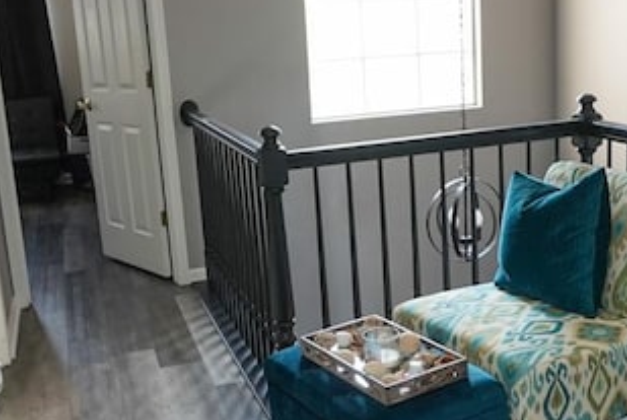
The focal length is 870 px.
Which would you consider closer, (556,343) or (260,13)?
(556,343)

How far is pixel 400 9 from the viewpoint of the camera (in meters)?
5.40

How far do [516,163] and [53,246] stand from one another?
9.85 ft

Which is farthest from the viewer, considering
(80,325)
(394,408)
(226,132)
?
(80,325)

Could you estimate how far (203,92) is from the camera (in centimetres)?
476

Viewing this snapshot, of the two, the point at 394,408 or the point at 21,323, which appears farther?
the point at 21,323

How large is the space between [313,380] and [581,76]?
360 centimetres

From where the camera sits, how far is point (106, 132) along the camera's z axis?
5103 millimetres

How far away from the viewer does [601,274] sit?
2.52 meters

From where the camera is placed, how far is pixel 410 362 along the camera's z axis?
2272 millimetres

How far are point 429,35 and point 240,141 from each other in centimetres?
269

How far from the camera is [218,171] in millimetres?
3804

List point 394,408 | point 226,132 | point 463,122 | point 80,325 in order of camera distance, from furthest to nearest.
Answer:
point 463,122 → point 80,325 → point 226,132 → point 394,408

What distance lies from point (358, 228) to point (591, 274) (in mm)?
2809

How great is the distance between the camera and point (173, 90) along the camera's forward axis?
184 inches

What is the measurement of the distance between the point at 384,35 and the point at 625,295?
320cm

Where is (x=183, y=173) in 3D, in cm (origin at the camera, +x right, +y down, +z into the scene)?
(-70, -20, 477)

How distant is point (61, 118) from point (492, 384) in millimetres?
6319

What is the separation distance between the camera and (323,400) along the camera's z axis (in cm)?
227

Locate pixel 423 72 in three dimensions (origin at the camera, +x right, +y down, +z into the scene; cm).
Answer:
(69, -87, 549)

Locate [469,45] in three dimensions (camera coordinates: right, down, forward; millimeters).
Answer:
(967, -1015, 5373)

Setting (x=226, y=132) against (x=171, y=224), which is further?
(x=171, y=224)

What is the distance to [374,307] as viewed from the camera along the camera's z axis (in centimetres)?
532
